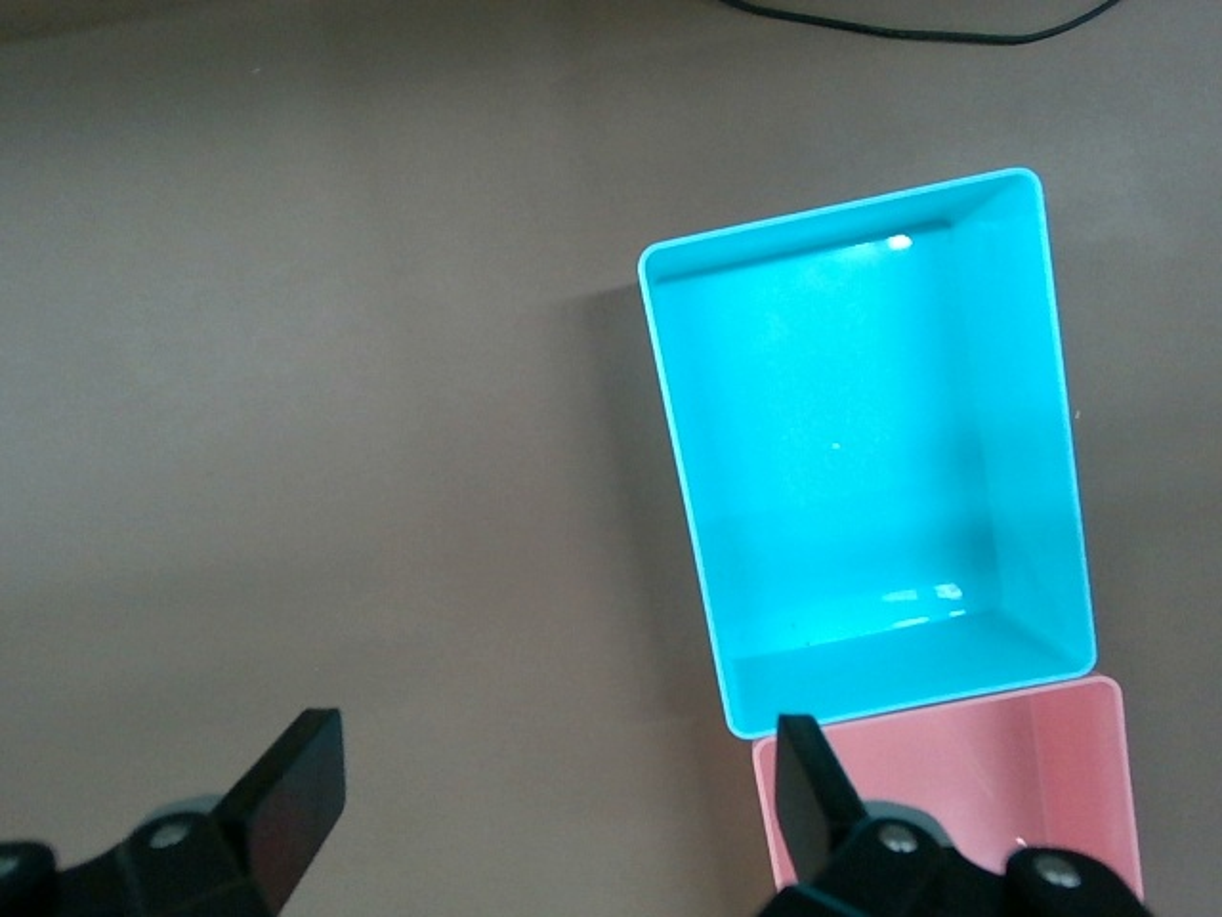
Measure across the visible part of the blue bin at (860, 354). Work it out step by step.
Real span ≈ 25.4 cm
Edge pixels: (684, 493), (1068, 418)
Apparent span = √((1068 - 684)² + (493 - 418)²) = 391 px
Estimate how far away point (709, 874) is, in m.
0.592
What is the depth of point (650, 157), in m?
0.518
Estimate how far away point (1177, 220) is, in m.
0.518
